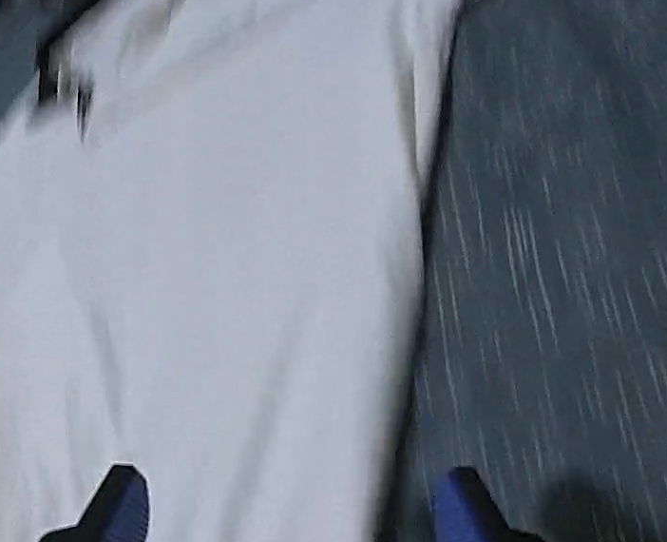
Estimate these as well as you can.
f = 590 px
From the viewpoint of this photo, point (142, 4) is 44.9 centimeters away.
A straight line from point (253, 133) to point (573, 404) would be 20.0 centimeters long.
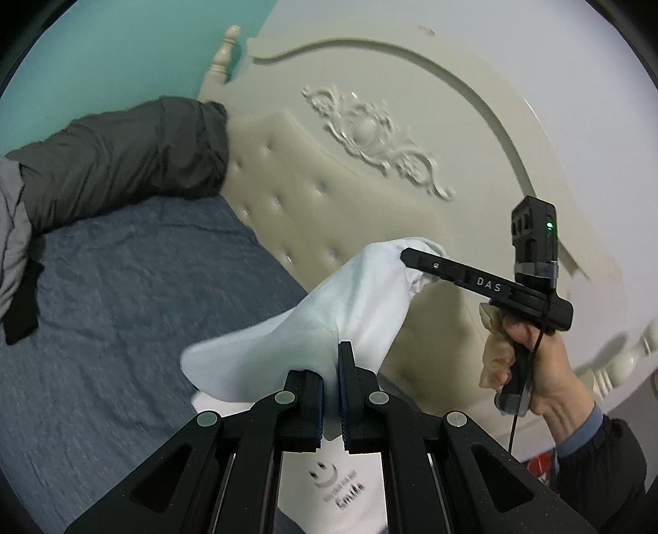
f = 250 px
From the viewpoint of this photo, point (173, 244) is 54.8 centimeters away.
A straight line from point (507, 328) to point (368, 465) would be 29.9 centimeters long.
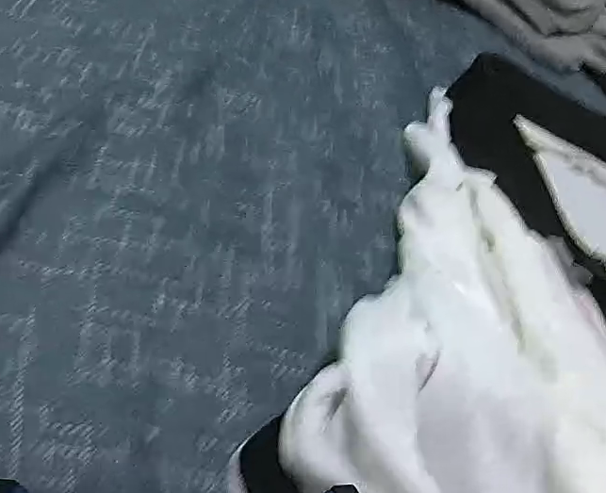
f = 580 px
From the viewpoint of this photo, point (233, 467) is 12.7 centimeters away.
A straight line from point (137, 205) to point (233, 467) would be 8.0 centimeters long.
